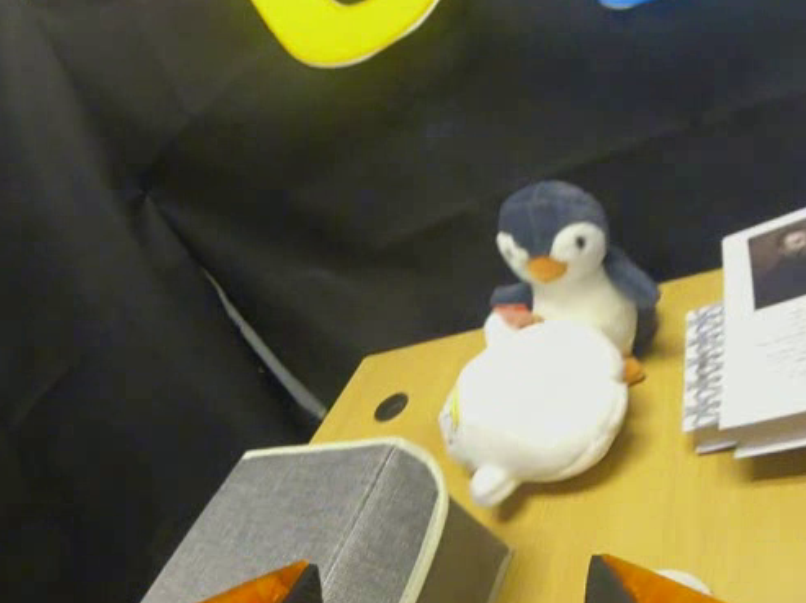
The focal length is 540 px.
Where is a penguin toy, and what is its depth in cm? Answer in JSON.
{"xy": [581, 286], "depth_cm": 49.1}
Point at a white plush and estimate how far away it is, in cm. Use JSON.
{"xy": [538, 401], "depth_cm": 43.2}
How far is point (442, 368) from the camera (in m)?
0.797
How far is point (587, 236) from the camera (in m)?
0.459
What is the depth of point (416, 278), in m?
0.865
